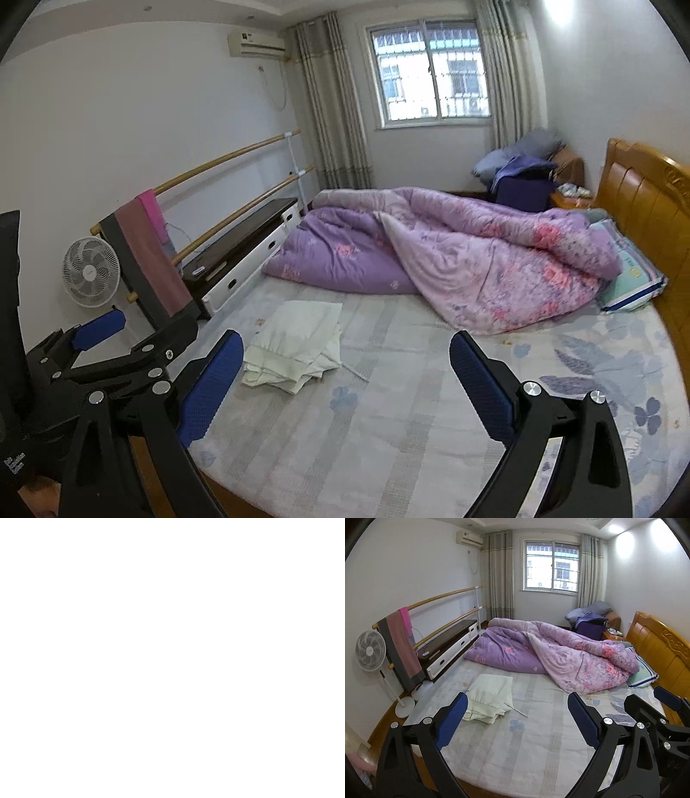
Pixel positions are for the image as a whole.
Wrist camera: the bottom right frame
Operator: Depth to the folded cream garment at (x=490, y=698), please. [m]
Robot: 0.726 m
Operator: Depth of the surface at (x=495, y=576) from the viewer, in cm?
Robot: 283.9 cm
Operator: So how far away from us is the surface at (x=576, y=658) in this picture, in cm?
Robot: 101.0 cm
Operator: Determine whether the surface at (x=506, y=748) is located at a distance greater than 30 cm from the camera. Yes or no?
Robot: yes
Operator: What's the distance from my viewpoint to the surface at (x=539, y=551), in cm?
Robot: 248.3 cm
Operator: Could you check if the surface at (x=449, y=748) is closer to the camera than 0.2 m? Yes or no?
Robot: no
